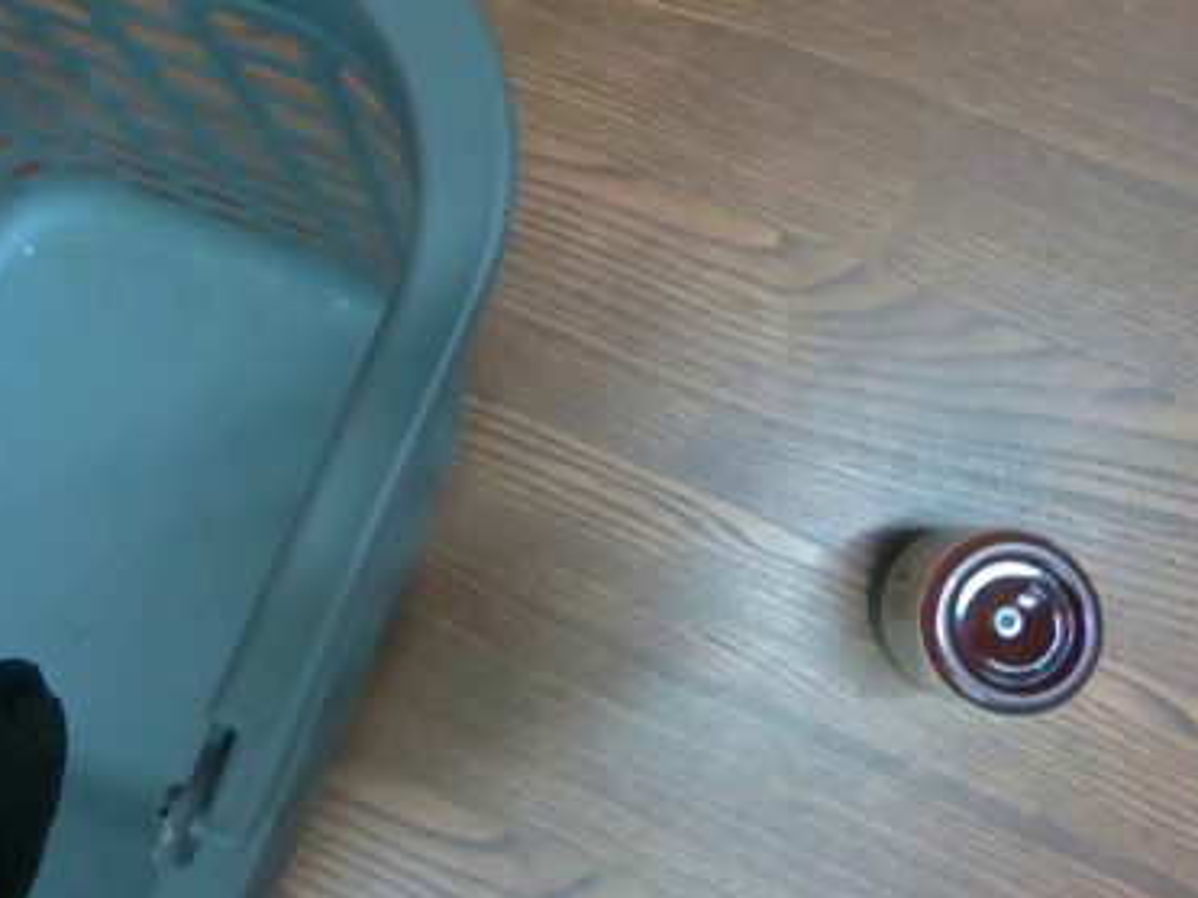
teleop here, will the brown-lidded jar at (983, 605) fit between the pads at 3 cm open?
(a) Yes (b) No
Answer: b
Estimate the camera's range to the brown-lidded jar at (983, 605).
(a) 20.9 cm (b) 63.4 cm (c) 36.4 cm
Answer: c
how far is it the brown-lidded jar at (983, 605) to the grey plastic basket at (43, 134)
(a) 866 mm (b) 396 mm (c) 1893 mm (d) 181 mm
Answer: b
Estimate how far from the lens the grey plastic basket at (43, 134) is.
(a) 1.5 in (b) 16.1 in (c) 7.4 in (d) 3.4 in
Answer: b
